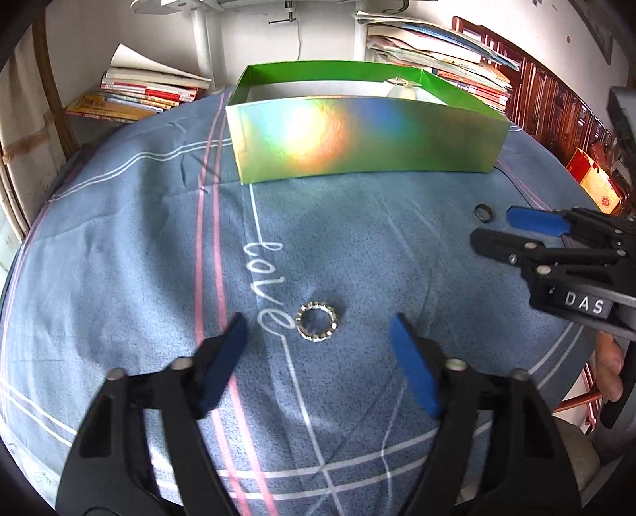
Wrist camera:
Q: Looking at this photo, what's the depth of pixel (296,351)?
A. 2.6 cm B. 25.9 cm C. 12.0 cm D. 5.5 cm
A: C
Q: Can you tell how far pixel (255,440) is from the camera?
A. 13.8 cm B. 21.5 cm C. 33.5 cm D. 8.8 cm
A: D
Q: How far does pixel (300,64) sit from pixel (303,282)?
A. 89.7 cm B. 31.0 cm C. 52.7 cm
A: B
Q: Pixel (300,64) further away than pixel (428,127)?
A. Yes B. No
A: A
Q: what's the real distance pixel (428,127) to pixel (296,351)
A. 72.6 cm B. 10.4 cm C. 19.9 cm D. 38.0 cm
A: C
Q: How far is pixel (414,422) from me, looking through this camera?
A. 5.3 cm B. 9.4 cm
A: B
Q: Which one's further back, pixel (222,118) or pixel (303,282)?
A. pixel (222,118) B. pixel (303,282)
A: A
